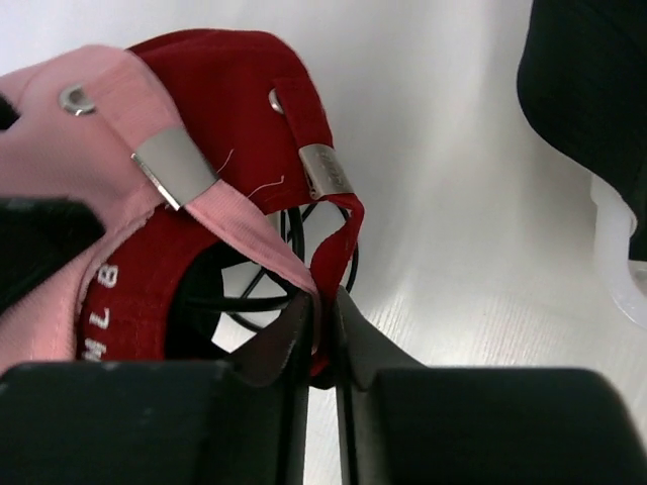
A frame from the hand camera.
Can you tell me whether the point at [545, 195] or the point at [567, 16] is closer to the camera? point at [567, 16]
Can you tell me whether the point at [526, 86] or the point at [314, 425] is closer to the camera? point at [526, 86]
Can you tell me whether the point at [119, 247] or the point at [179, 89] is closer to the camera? point at [119, 247]
